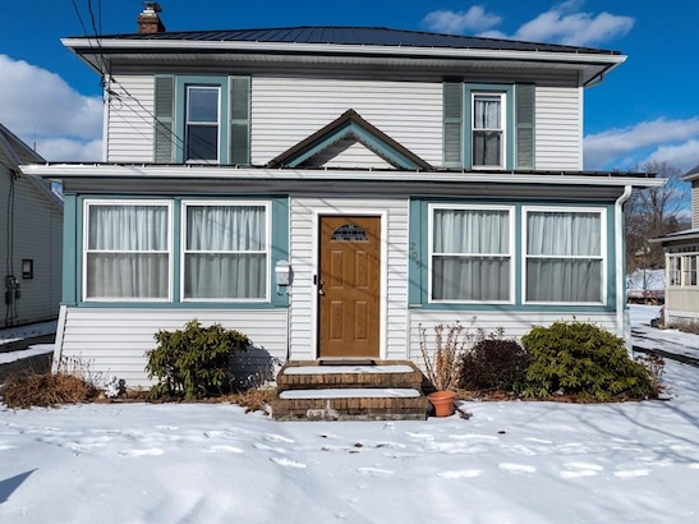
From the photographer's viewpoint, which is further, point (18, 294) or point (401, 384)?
point (18, 294)

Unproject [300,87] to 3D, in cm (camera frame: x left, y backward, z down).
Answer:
(92, -940, -330)

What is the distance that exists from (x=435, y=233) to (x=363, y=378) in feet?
8.90

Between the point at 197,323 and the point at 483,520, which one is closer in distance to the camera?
the point at 483,520

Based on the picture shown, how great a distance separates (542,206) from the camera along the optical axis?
792 cm

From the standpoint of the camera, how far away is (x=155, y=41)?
8.86 m

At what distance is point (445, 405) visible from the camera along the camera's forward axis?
239 inches

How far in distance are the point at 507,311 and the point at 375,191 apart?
2.87m

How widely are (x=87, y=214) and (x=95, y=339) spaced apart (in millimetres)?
1933

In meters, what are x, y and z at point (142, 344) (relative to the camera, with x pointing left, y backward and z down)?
(3.17, -7.56, 1.27)

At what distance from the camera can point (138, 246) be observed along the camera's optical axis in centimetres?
776

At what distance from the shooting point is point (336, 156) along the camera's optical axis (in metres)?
8.15

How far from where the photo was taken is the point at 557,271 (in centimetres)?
797

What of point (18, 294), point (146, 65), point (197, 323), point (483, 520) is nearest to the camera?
point (483, 520)

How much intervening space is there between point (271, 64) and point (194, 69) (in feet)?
4.65

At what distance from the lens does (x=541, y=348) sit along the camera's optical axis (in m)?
7.08

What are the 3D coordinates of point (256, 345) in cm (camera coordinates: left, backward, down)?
(144, -759, 130)

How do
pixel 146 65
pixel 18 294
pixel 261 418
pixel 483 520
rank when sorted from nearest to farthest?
pixel 483 520
pixel 261 418
pixel 146 65
pixel 18 294

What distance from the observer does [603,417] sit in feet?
19.6

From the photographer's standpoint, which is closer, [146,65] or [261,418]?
[261,418]

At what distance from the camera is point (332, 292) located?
7.74 metres

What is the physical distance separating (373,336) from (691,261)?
15.8 m

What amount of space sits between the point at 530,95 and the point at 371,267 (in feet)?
15.7
